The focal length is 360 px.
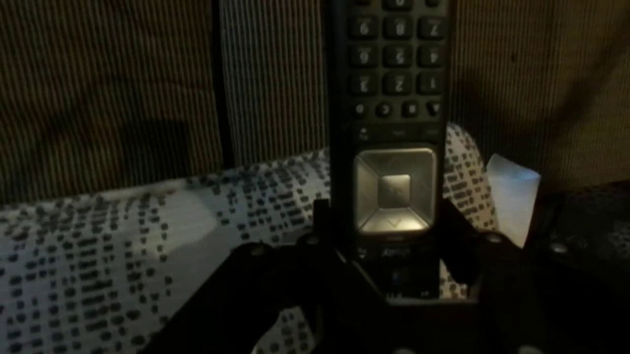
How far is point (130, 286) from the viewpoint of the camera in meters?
0.199

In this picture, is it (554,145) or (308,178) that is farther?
(554,145)

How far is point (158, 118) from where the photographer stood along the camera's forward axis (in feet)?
1.106

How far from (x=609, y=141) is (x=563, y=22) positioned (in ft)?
0.525

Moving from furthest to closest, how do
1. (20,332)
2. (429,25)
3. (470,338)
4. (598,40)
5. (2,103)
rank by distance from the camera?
(598,40) > (2,103) > (20,332) > (429,25) > (470,338)

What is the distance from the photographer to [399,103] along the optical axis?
0.136 metres

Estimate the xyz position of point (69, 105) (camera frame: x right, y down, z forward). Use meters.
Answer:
(-0.218, -0.065, 0.318)

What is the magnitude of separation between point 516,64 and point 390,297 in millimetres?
344

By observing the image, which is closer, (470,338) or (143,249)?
(470,338)

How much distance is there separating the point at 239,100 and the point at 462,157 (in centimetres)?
20.2

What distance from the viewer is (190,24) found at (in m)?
0.330

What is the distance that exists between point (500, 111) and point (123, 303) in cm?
39.2

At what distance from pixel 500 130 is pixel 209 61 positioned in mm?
315

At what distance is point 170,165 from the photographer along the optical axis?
34.4 cm

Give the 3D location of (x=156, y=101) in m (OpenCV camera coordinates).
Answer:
(-0.149, -0.072, 0.334)

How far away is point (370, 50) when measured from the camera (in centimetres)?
13.0

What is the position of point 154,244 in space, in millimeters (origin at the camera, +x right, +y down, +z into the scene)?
(-95, 38, 212)

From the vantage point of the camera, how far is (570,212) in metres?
0.410

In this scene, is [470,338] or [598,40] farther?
[598,40]

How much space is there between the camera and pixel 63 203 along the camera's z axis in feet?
0.760

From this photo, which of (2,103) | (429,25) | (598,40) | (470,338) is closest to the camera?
(470,338)

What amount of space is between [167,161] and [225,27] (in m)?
0.136

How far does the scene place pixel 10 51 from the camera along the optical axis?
0.300 meters
